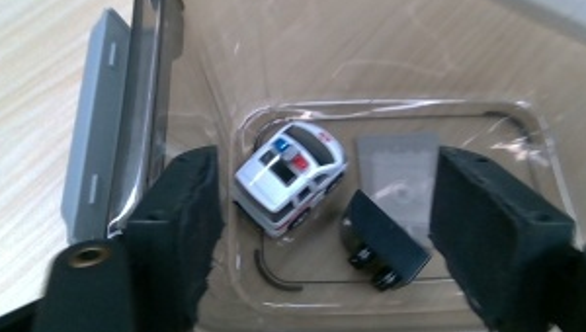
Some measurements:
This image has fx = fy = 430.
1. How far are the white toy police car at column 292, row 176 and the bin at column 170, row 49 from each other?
Approximately 8.7 cm.
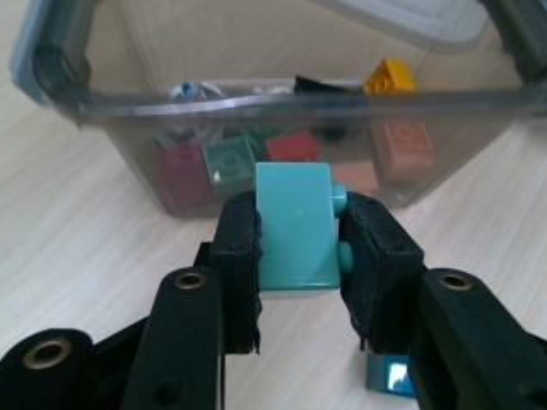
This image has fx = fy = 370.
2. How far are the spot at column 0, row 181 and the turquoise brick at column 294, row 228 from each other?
Approximately 25.6 cm.
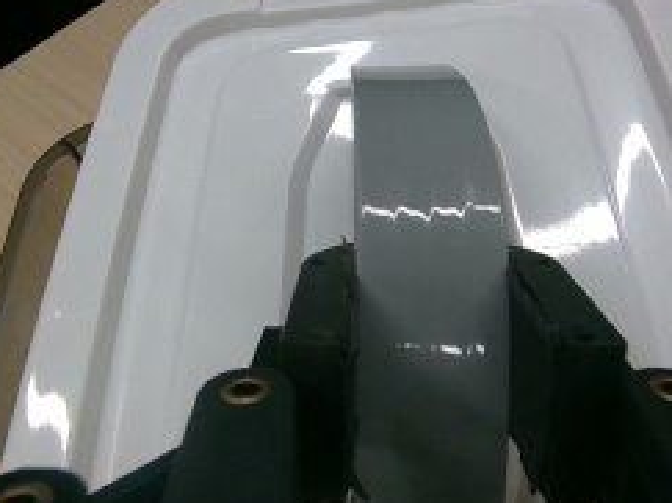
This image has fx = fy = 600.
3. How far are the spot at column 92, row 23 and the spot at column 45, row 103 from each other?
Approximately 9.9 cm.
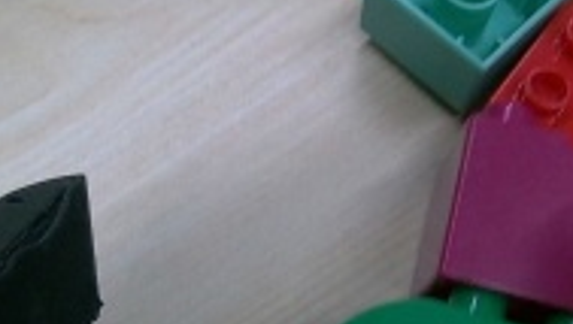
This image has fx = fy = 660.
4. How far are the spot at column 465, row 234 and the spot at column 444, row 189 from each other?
Approximately 1.7 cm.
